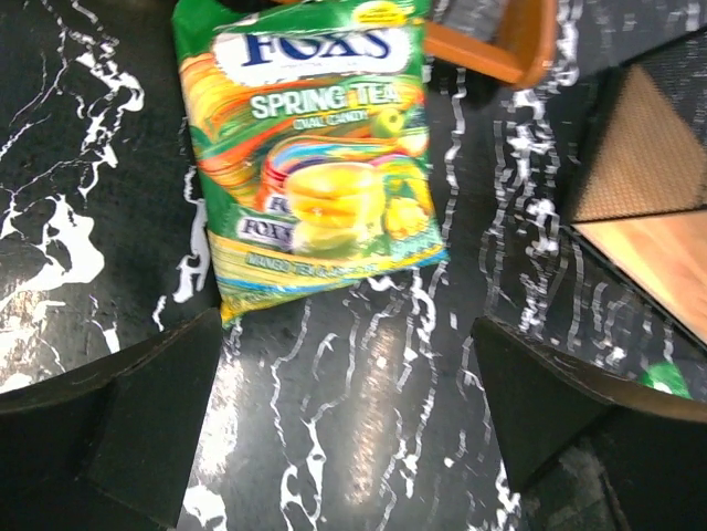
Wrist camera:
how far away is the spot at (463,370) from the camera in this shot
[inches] about 11.5in
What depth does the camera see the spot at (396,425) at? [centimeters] about 27.0cm
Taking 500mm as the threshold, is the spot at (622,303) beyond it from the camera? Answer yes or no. no
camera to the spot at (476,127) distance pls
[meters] about 0.294m
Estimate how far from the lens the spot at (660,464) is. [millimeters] about 62mm
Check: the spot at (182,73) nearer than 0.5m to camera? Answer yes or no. yes
